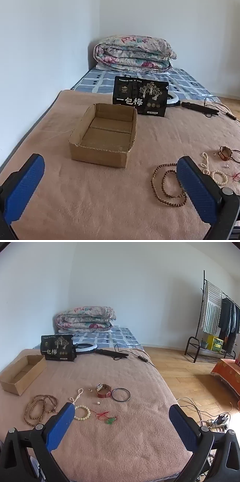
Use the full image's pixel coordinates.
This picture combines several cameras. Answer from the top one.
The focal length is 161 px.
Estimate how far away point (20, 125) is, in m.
0.498
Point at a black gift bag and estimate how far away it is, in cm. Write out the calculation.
Pixel: (141, 100)
Edge pixels: (113, 92), (167, 99)
Size in the image = sqrt((167 - 113)^2 + (99 - 92)^2) = 54 px
Physical size ≈ 23.8 cm
Depth = focal length * physical size / size in the image = 161 * 23.8 / 54 = 71.0 cm
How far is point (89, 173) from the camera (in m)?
0.397
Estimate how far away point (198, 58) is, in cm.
171.7
